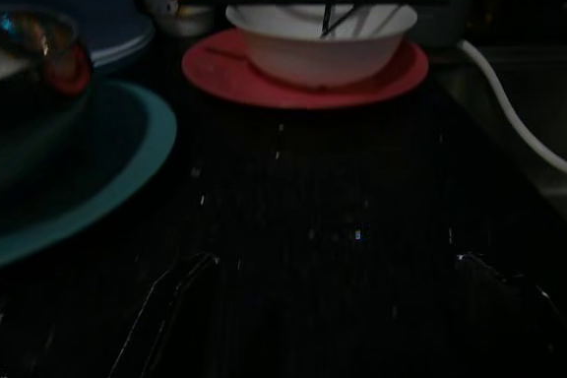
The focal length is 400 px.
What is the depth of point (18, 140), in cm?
18.9
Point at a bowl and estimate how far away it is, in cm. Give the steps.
Location: (285, 47)
Endpoints: (246, 45), (398, 45)
Apparent span = 398 - 246 = 152 px
Real span ≈ 12.1 cm
Distance from the camera = focal length × real span / apparent span = 400 × 12.1 / 152 = 31.8 cm
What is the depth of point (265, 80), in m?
0.35
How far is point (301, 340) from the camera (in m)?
0.16
